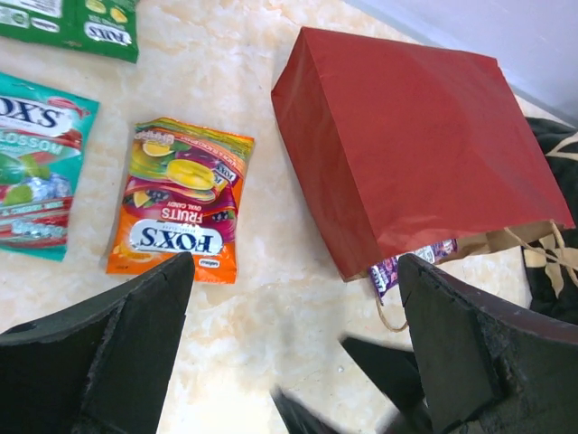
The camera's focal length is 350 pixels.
- What's the depth of the surface at (317, 187) in this frame? Answer in a sentence.
- The estimated depth of the surface at (317, 187) from the camera is 0.405 meters.
- Between the surface at (512, 146) and the surface at (87, 369), which is further from where the shot was taken? Answer in a sentence.
- Of the pair the surface at (87, 369) and the surface at (512, 146), the one farther out is the surface at (512, 146).
- For my depth test, please say which of the surface at (121, 264) and the surface at (513, 44) is the farther object. Answer in a sentence.
- Of the pair the surface at (121, 264) and the surface at (513, 44), the one farther out is the surface at (513, 44).
- Along the viewing direction, how far away is the surface at (476, 214)? Answer in a sentence.
- The surface at (476, 214) sits 0.316 meters from the camera.
- Distance from the surface at (121, 264) to the surface at (189, 242)? Answer in a sentence.
- Measured point to point, the surface at (189, 242) and the surface at (121, 264) are 0.072 meters apart.
- What is the depth value of the surface at (189, 242)? Answer in a sentence.
- Looking through the camera, the surface at (189, 242) is about 0.386 meters away.
- Let me check the distance from the surface at (476, 214) to the surface at (512, 146). Answer in a sentence.
- A straight line from the surface at (476, 214) to the surface at (512, 146) would be 0.166 meters long.
